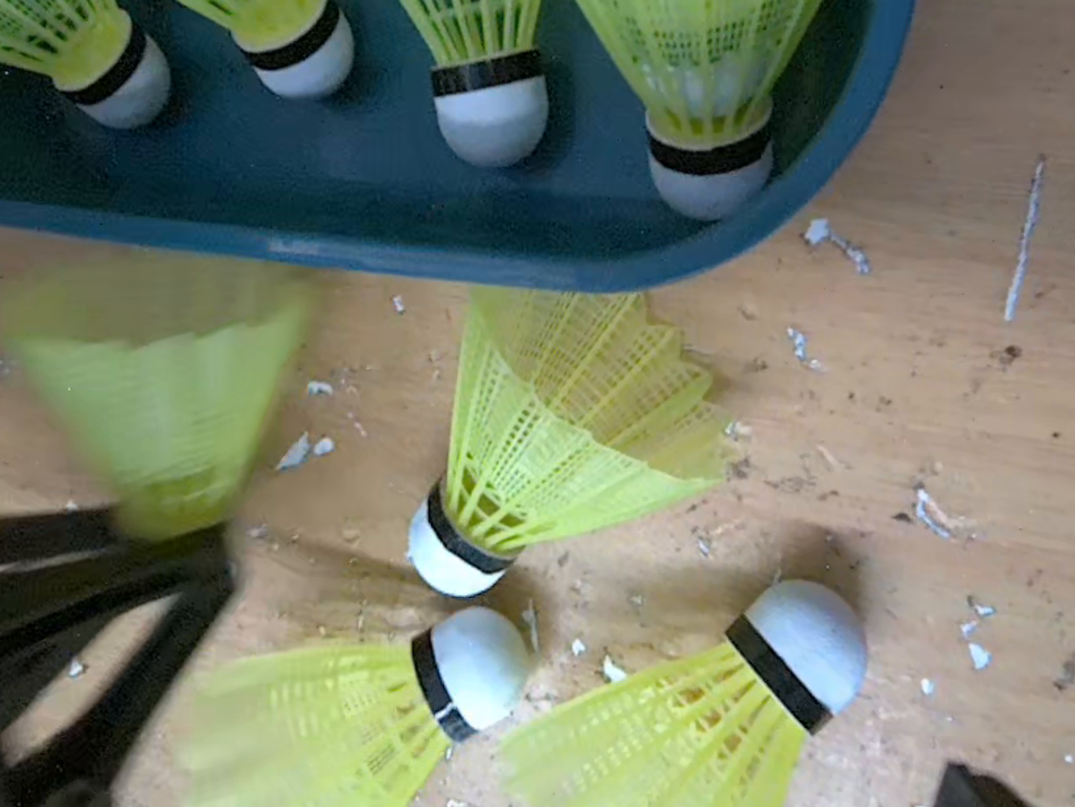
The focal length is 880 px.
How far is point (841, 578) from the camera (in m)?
0.20
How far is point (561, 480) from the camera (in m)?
0.18
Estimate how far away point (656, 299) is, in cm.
21.0
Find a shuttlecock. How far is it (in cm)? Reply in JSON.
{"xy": [317, 739], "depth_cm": 20.9}
